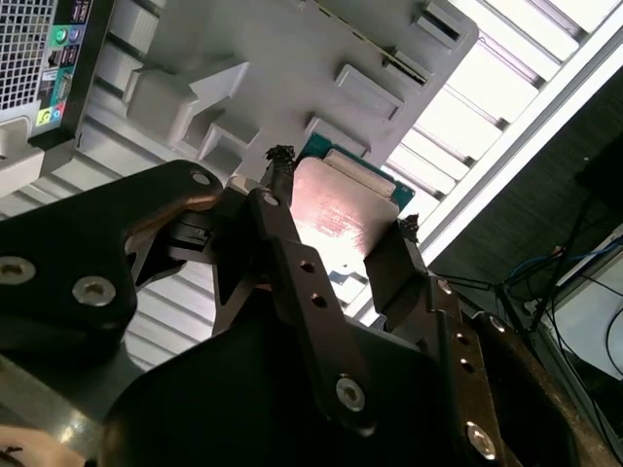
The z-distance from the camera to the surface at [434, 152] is 13.5 inches.
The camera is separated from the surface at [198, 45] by 12.2 inches.
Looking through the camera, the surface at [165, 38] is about 12.3 inches away.
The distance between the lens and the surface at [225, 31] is 12.0 inches.
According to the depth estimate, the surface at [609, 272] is 45.8 inches from the camera.
